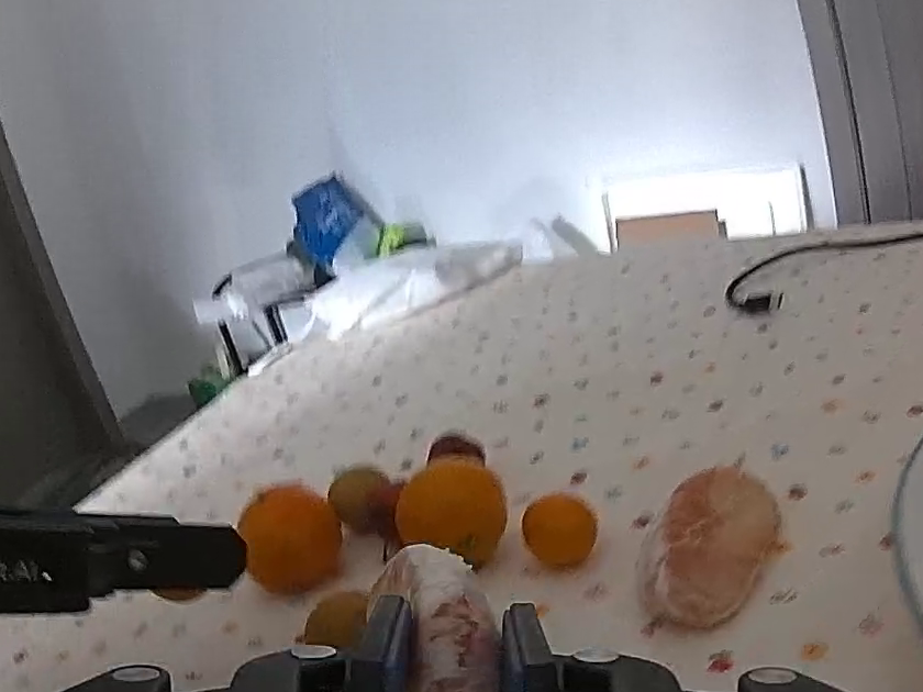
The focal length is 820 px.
Tell me the width of the small orange fruit located at column 558, row 526 in the real world. I need it in cm. Digits only.

2.5

What depth does the camera see the small orange fruit located at column 558, row 526 at? I need it in cm. Digits only.

26.7

